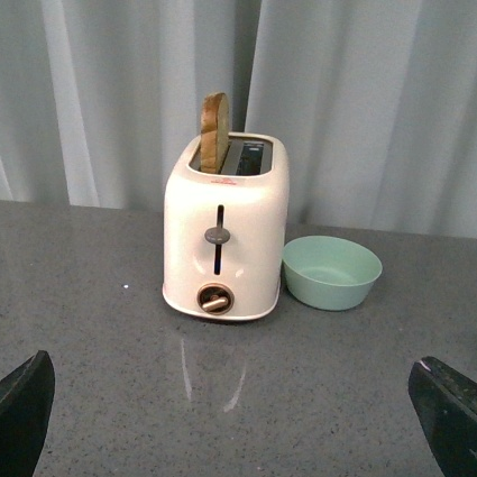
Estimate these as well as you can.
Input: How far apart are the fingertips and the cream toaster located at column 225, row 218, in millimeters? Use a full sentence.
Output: The cream toaster located at column 225, row 218 sits 337 millimeters from the gripper's fingertips.
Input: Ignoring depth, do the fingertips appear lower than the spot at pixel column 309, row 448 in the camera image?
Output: No.
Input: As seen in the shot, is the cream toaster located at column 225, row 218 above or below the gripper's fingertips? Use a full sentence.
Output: In the shot, the cream toaster located at column 225, row 218 is above the gripper's fingertips.
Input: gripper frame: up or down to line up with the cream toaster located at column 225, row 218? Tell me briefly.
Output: Move down.
